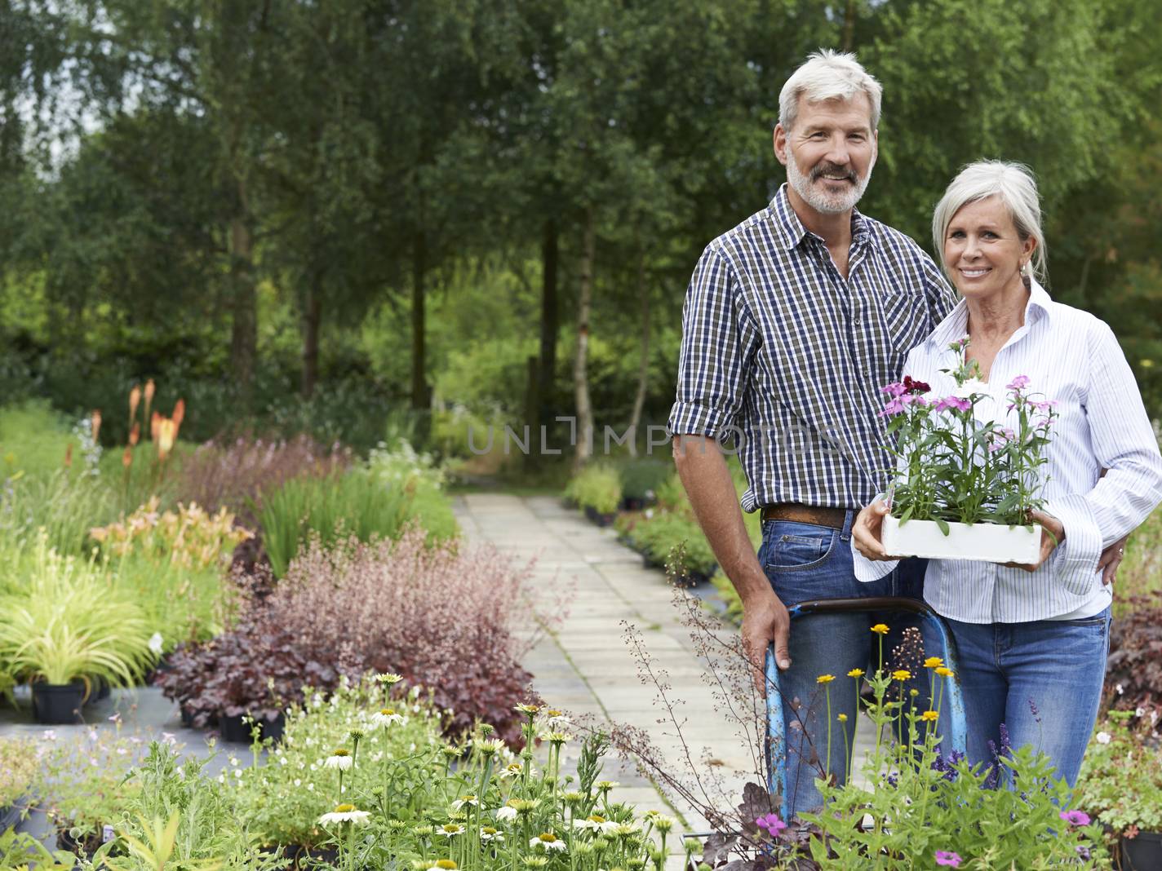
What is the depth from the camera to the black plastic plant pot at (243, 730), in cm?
462.5
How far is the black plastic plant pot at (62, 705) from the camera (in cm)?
490.6
